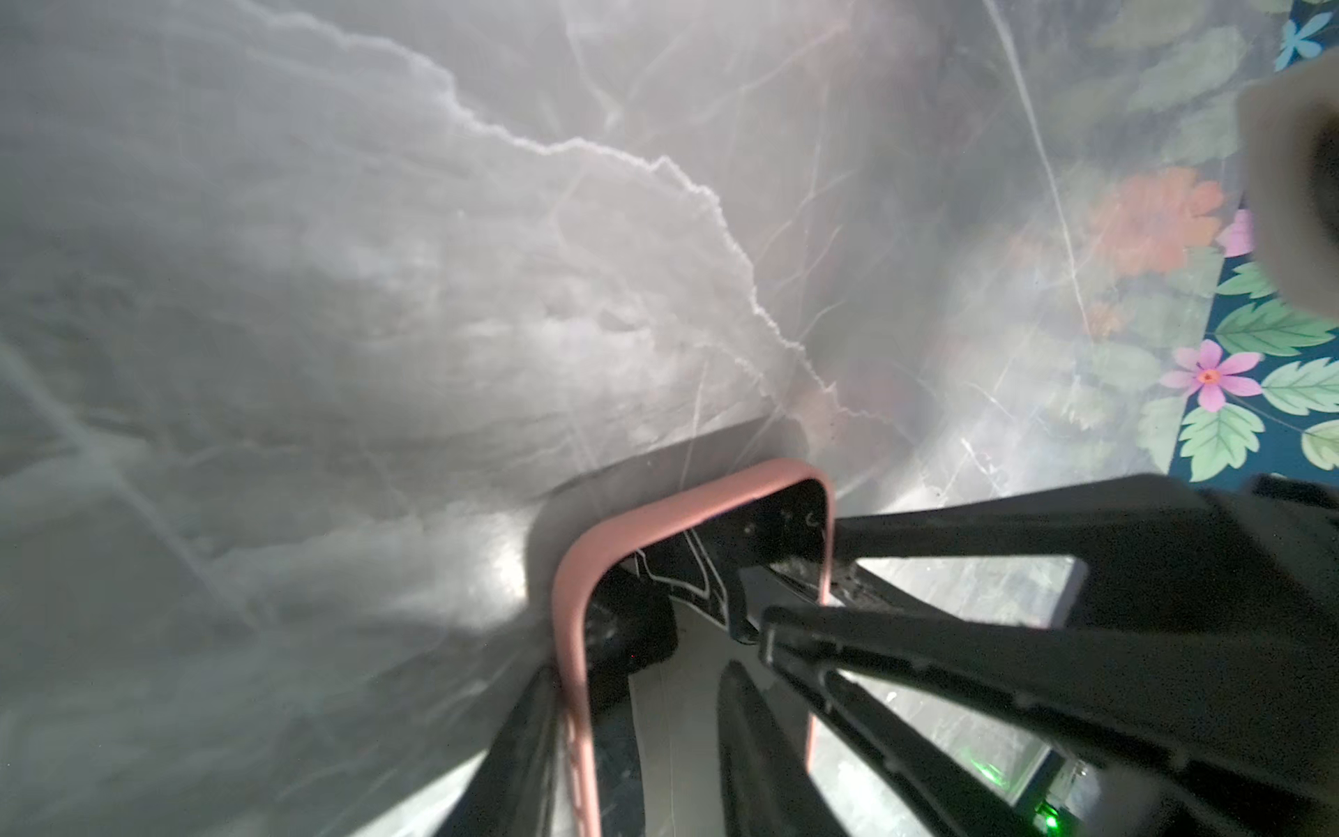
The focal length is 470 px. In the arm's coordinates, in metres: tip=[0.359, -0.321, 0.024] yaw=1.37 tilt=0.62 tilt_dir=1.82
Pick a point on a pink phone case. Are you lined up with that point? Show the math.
Pink phone case: pixel (579, 579)
Where the gripper would land if lowered vertically: (632, 685)
Gap right in the image ~ -0.010 m
Gap up in the image ~ 0.024 m
Image right, in the arm's axes = (cos(yaw), sin(yaw)) = (cos(1.37), sin(1.37)) = (0.199, 0.980)
Image up, in the arm's axes = (-sin(yaw), cos(yaw)) = (-0.980, 0.199)
Move = gap right * image right + gap up * image up = -0.010 * (0.199, 0.980) + 0.024 * (-0.980, 0.199) = (-0.026, -0.005) m
Goal = tip + move = (0.359, -0.321) + (-0.026, -0.005) = (0.333, -0.326) m
Length of the move = sqrt((-0.026)**2 + (-0.005)**2) = 0.026 m
Lined up (within 0.02 m)? 0.026 >= 0.02, so no
